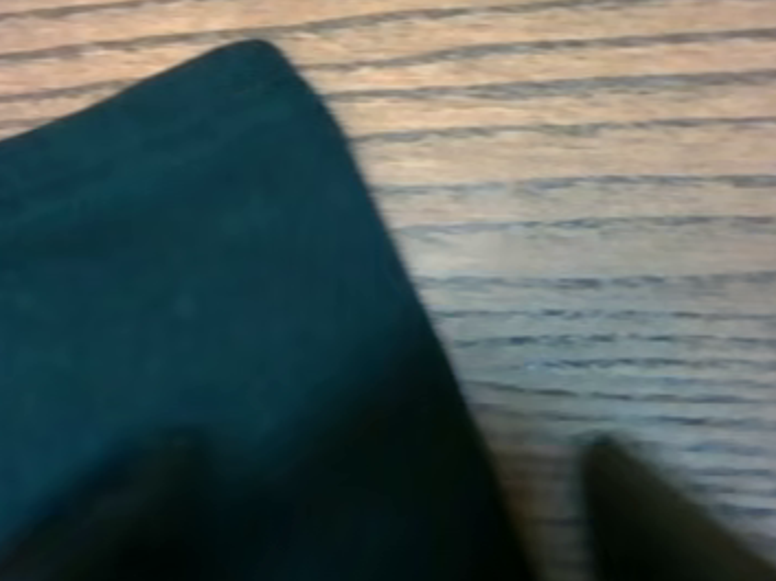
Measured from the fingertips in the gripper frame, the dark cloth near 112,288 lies 4 centimetres left, 1 centimetre up and 3 centimetres forward.
